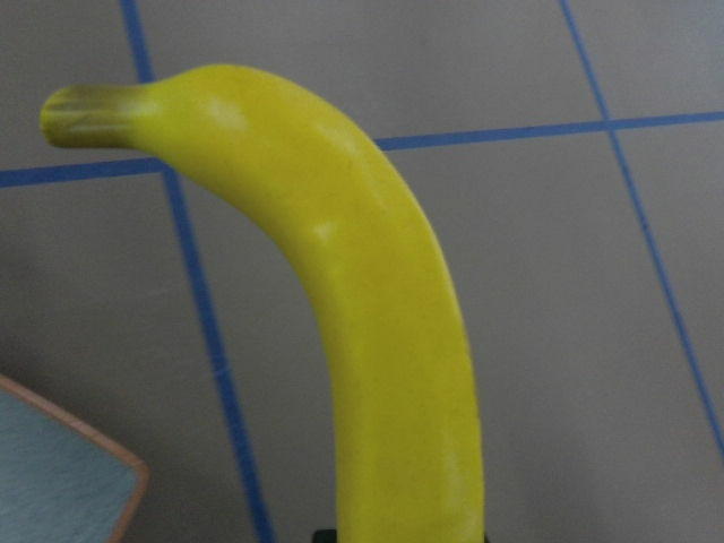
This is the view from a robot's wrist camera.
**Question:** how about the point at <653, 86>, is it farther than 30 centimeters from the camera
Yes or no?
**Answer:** yes

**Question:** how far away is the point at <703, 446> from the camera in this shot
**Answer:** 43.8 centimeters

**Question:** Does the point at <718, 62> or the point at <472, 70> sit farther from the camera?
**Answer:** the point at <718, 62>

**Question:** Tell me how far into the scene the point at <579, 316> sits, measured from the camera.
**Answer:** 42.2 centimeters

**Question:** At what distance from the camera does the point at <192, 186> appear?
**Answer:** 33.6 centimeters

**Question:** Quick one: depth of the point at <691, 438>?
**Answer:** 43.6 centimeters

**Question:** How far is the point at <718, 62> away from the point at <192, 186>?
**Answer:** 56.2 centimeters

